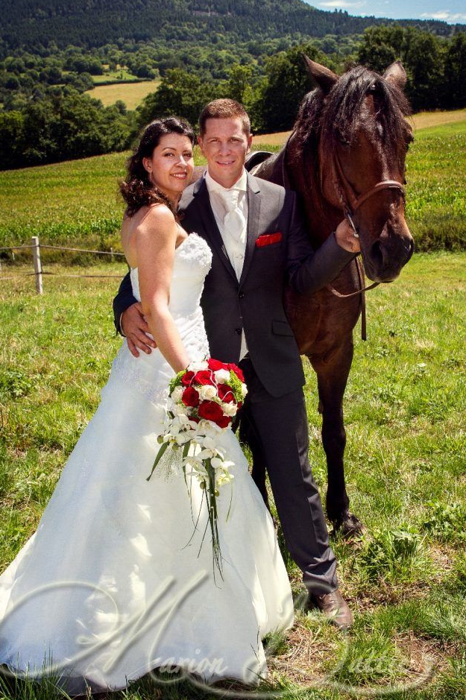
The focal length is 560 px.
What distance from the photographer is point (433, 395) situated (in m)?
5.78

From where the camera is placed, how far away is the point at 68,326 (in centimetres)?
821

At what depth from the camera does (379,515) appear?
12.9ft

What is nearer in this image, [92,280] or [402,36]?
[92,280]

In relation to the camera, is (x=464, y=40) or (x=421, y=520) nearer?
(x=421, y=520)

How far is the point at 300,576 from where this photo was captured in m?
3.42

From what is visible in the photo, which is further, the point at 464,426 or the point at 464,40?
the point at 464,40

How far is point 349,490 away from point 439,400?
1891 millimetres

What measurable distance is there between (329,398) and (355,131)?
183 centimetres

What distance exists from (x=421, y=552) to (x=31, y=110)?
70456 mm

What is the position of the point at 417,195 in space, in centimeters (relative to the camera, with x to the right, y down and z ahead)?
(819, -683, 2448)

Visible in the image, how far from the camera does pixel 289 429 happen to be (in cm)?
305

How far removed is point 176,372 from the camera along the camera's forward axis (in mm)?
2625

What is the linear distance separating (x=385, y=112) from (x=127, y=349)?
1760mm

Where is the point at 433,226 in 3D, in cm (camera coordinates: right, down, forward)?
(678, -418, 1870)

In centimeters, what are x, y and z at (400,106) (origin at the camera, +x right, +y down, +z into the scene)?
(84, -122, 276)

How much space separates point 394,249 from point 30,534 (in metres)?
2.94

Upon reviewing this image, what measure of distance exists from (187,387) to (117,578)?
1.05 m

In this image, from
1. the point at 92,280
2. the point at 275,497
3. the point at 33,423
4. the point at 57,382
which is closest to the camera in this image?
the point at 275,497

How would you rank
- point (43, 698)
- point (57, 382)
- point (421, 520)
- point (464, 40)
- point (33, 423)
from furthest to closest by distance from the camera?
point (464, 40) → point (57, 382) → point (33, 423) → point (421, 520) → point (43, 698)

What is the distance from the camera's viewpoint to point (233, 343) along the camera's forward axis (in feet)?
9.89

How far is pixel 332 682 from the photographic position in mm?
2649

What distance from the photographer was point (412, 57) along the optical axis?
65.1 metres
